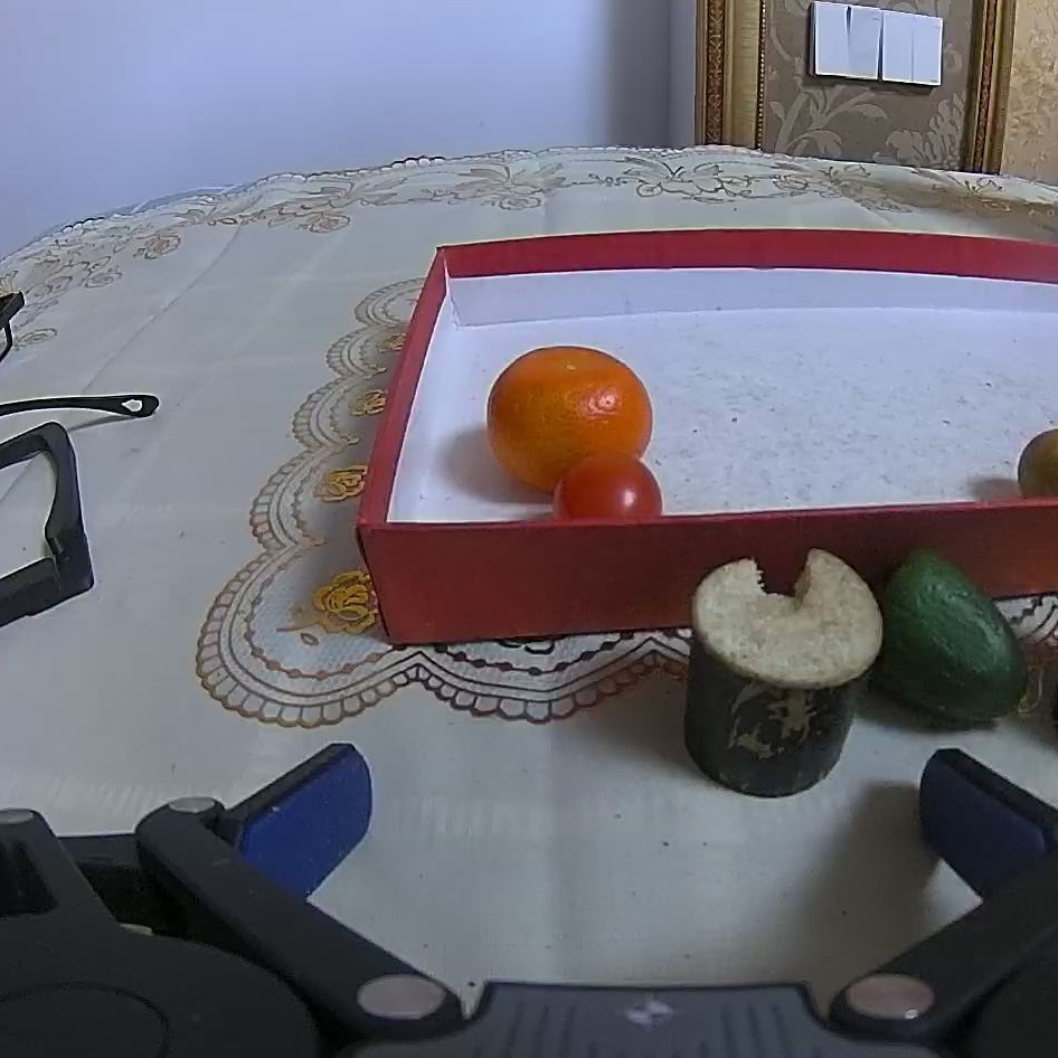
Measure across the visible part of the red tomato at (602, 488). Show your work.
True size ≈ 2.3 cm
Opposite edges: (557, 488), (659, 488)
Apparent size = 659 - 557 = 102 px
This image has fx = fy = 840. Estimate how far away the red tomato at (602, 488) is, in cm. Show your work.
Depth = focal length · true size / apparent size = 840 · 2.3 / 102 = 18.9 cm
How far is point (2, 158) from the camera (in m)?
0.664
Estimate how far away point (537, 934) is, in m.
0.127
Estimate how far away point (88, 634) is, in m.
0.180
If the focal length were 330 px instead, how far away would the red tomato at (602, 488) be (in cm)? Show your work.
Depth = focal length · true size / apparent size = 330 · 2.3 / 102 = 7.4 cm
